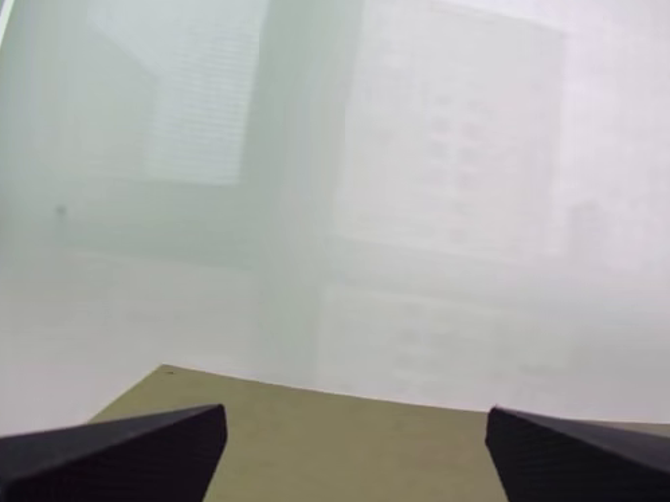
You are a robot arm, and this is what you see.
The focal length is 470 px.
**Question:** depth from camera for the big pale blind at (x=441, y=199)
In centimeters, please.
**Answer:** 57.1 cm

**Question:** If you measured straight from the big pale blind at (x=441, y=199) to the point at (x=63, y=380) with a ruler, what would you get, in centimeters?
**Answer:** 60.6 cm

**Question:** Estimate the true distance between the point at (x=646, y=239) and the point at (x=43, y=188). In centimeters, please.
**Answer:** 88.6 cm

